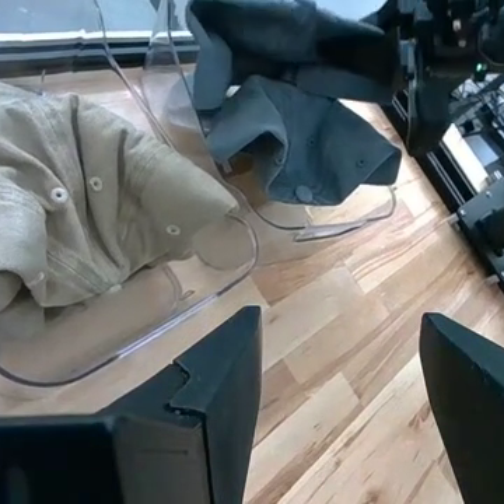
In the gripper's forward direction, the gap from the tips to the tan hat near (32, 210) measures 129 mm.
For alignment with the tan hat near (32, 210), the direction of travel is left.
